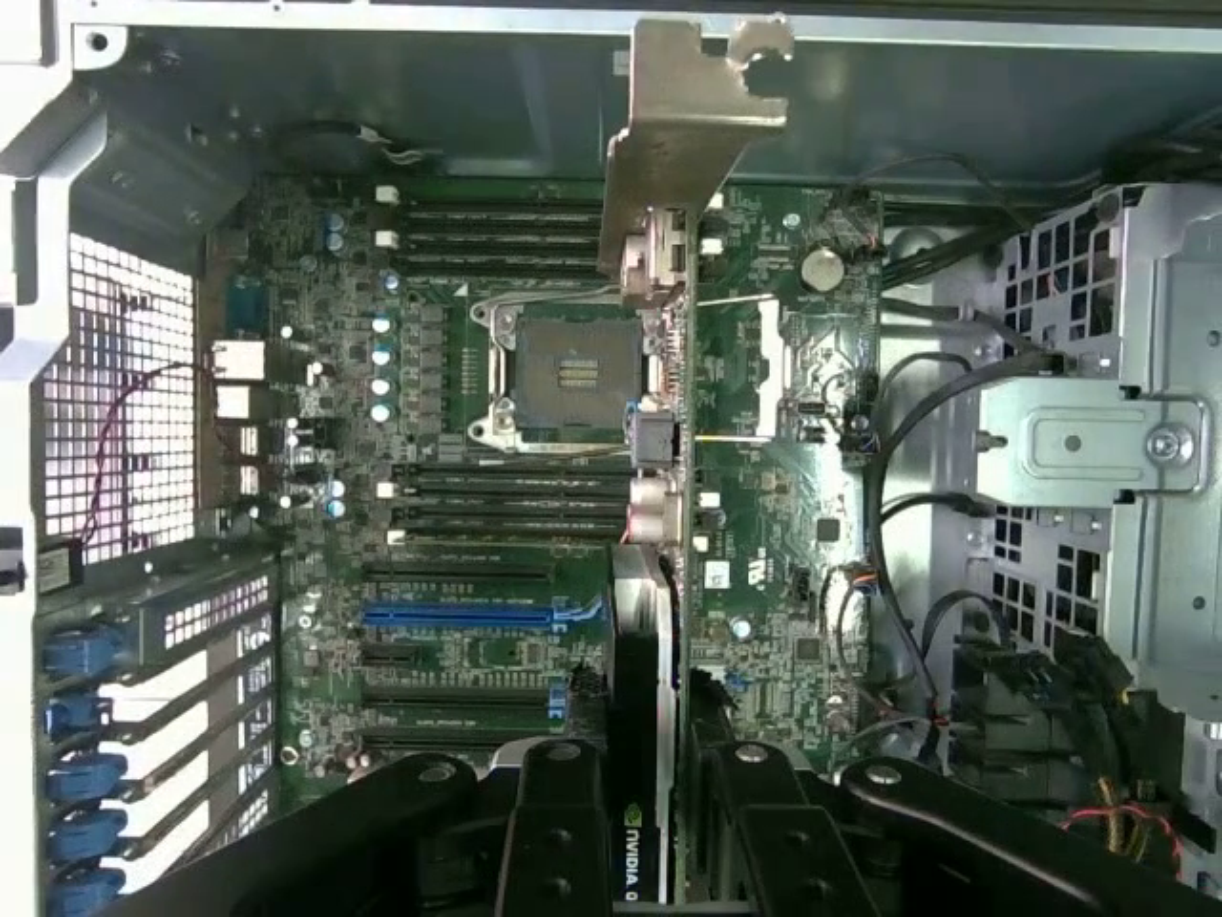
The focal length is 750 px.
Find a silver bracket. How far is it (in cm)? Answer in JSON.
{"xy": [1058, 440], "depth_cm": 27.9}
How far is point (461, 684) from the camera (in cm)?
36.3
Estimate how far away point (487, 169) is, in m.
0.344
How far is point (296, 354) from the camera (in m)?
0.356
